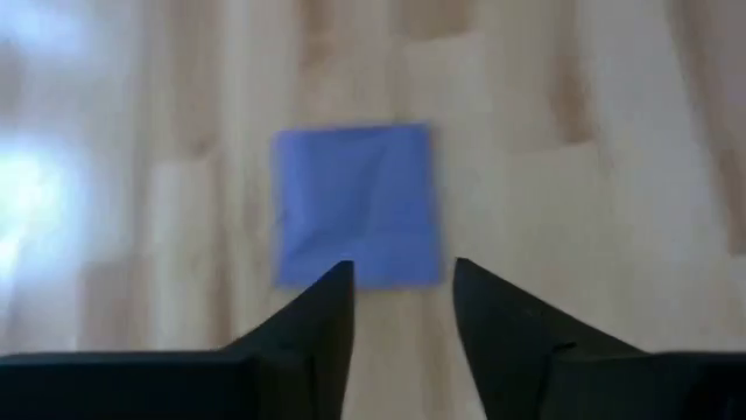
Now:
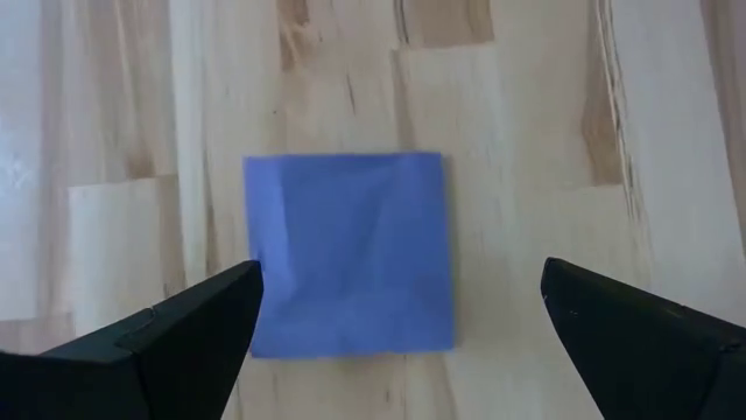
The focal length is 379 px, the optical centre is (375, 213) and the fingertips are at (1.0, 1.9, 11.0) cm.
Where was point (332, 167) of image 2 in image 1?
[340, 138]
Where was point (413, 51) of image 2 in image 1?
[405, 45]
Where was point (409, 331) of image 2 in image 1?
[401, 267]
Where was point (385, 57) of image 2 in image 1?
[383, 51]
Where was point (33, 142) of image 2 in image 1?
[129, 133]
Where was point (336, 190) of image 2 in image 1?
[343, 156]
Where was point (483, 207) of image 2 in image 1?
[463, 166]
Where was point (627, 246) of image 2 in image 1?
[595, 194]
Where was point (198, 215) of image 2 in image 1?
[239, 177]
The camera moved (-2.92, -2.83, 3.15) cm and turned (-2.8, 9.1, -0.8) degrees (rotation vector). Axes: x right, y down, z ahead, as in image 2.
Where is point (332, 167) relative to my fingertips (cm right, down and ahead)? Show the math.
Match in image 1: (340, 138)
Lens distortion: small
With the camera's turn undone = (340, 138) rotated by (2.8, -9.1, 0.8) degrees = (278, 115)
Shift in x = 278 - 332 = -54 px
Pixels from centre = 278 - 375 = -97 px
Depth = (focal length * move right - pixels from centre * move ahead) / shift = (379 * (-2.92) - (-97) * 3.15) / (-54) = (-1106.68 - (-305.55)) / (-54) = -801.13 / (-54) = 14.8 cm
Right of the camera = (x - centre x) * depth / focal length = (332 - 375) * 14.8 / 379 = -1.7 cm
Down from the camera = (y - centre y) * depth / focal length = (167 - 213) * 14.8 / 379 = -1.8 cm
Offset = (right, down, depth) - fingertips = (-1.7, -1.8, 14.8) - (1.0, 1.9, 11.0) = (-2.7, -3.7, 3.8) cm
If I closed now, would that point be between the fingertips? no
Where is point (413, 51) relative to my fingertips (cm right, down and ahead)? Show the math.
Match in image 1: (405, 45)
Lens distortion: small
With the camera's turn undone = (405, 45) rotated by (2.8, -9.1, 0.8) degrees = (347, 22)
Shift in x = 347 - 413 = -66 px
Pixels from centre = 347 - 375 = -28 px
Depth = (focal length * move right - pixels from centre * move ahead) / shift = (379 * (-2.92) - (-28) * 3.15) / (-66) = (-1106.68 - (-88.2)) / (-66) = -1018.48 / (-66) = 15.4 cm
Right of the camera = (x - centre x) * depth / focal length = (413 - 375) * 15.4 / 379 = 1.5 cm
Down from the camera = (y - centre y) * depth / focal length = (51 - 213) * 15.4 / 379 = -6.6 cm
Offset = (right, down, depth) - fingertips = (1.5, -6.6, 15.4) - (1.0, 1.9, 11.0) = (0.5, -8.5, 4.4) cm
If I closed now, would that point be between the fingertips? no
